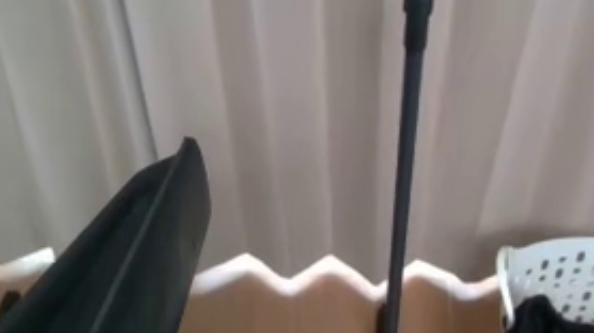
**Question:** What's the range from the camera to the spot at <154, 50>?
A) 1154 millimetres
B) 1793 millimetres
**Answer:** A

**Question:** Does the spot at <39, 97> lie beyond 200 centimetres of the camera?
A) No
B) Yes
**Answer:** A

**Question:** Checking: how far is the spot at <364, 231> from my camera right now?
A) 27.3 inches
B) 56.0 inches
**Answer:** B

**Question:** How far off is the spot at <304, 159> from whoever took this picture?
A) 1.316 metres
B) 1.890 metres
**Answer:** A

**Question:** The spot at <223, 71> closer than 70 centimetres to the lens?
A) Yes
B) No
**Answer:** B

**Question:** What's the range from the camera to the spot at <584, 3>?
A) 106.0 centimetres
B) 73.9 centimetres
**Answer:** A

